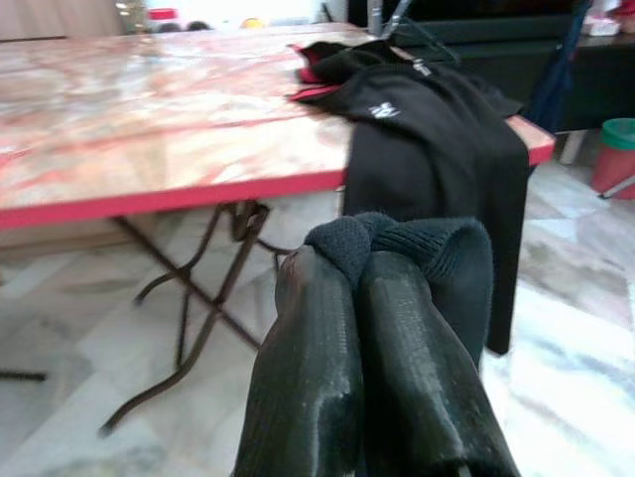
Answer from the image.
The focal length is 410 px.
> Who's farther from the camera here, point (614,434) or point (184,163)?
point (614,434)
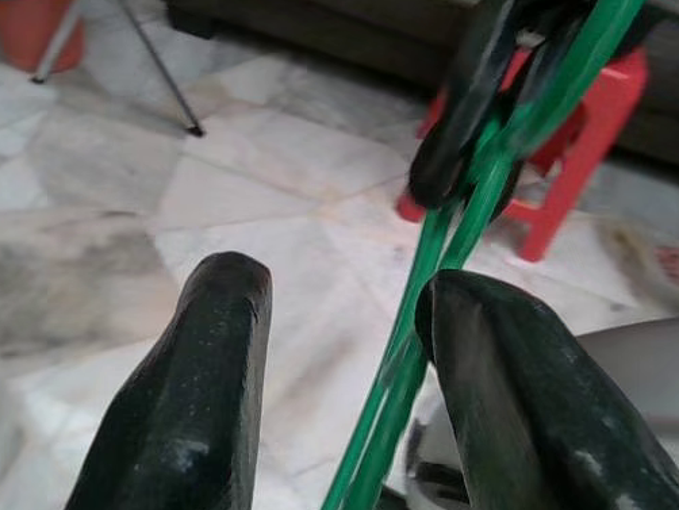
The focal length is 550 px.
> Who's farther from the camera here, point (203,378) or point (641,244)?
point (641,244)
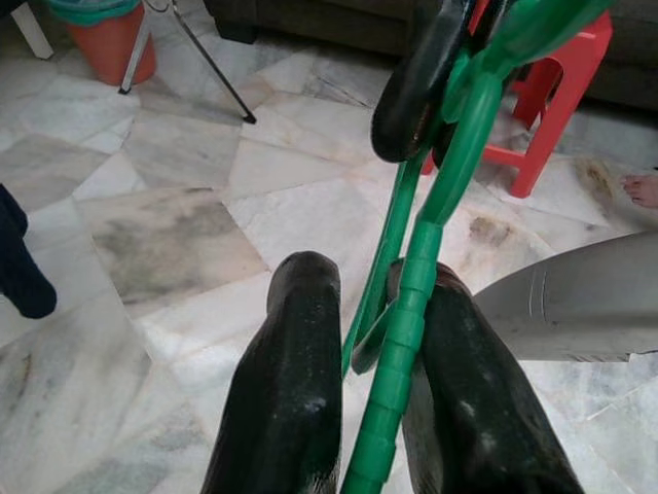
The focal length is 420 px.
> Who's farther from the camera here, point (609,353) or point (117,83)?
point (117,83)
